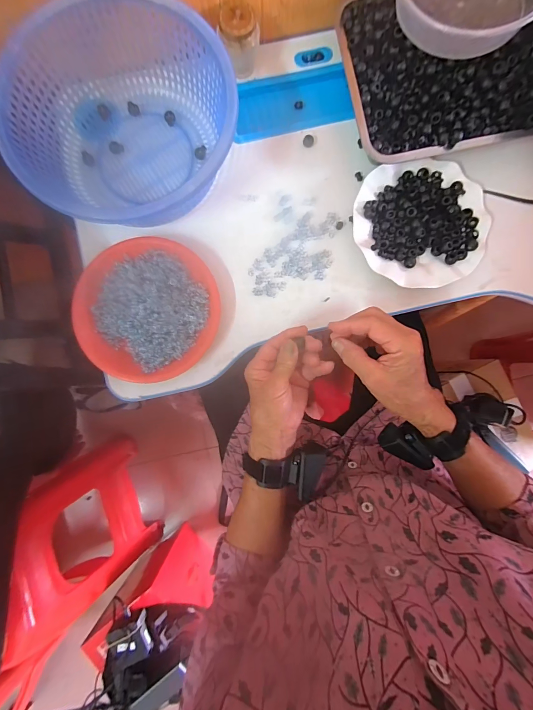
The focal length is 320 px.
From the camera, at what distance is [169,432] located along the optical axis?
1.079 metres

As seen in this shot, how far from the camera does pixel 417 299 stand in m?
0.464

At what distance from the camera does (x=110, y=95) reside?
475 millimetres

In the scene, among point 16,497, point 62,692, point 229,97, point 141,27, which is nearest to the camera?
point 229,97

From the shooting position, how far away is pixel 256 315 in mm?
462

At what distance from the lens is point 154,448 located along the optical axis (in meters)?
1.058

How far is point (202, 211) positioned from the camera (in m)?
0.466

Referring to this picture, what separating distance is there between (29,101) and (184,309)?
1.043ft

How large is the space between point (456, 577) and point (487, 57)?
0.578m

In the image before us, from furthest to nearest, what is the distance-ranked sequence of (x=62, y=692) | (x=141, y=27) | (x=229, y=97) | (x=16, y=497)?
1. (x=62, y=692)
2. (x=16, y=497)
3. (x=141, y=27)
4. (x=229, y=97)

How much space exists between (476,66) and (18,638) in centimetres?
112.6

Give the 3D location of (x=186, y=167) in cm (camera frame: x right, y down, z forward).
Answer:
(-11.8, -27.6, 47.5)

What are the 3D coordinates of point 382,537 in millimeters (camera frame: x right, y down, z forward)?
(116, 184, 324)

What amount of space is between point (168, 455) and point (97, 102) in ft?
3.056

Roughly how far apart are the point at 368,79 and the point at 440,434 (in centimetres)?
46.4

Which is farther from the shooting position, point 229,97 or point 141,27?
point 141,27

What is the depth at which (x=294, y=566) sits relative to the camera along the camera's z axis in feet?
1.033

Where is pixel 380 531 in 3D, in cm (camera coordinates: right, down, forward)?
(11.7, 18.2, 33.2)

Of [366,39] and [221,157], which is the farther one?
[366,39]

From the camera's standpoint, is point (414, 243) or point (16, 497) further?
point (16, 497)

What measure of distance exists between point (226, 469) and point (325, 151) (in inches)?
20.44

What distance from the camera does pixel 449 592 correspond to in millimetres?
255

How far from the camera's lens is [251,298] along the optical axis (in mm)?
461
